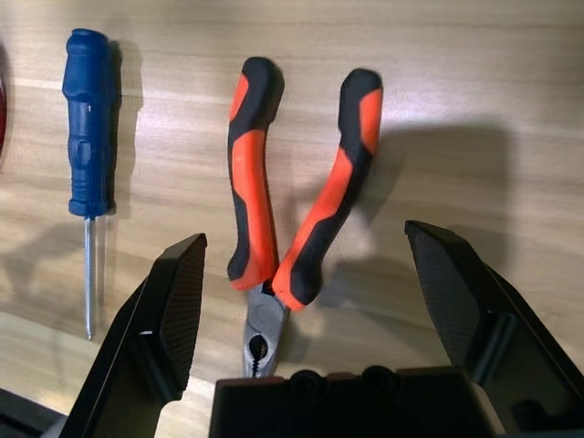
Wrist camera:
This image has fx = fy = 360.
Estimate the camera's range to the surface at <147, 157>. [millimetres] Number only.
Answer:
198
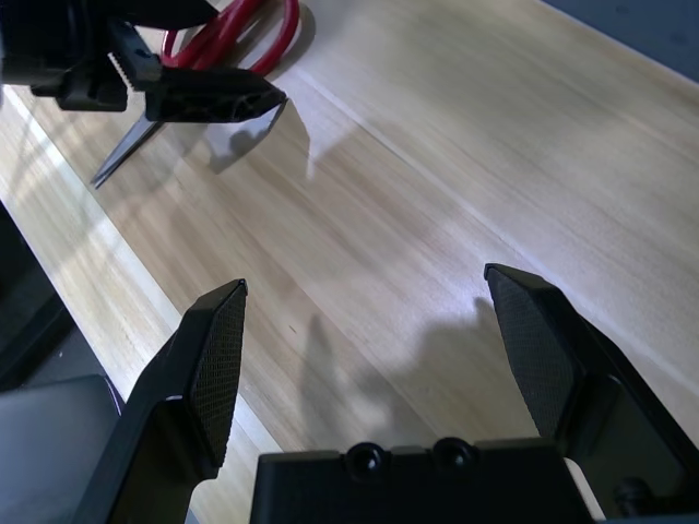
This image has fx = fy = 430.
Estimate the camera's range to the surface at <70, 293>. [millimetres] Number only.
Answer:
273
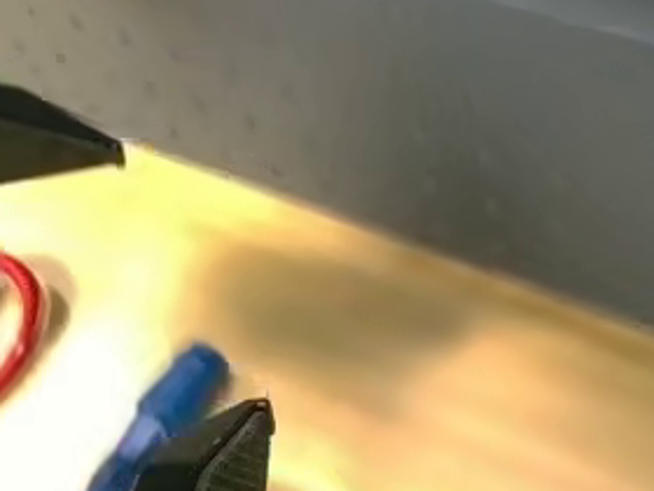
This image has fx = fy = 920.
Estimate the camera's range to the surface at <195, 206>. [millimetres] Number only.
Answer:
412
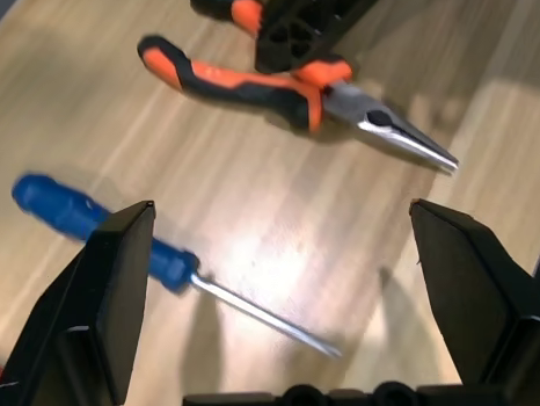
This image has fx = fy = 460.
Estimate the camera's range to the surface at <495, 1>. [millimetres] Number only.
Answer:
248
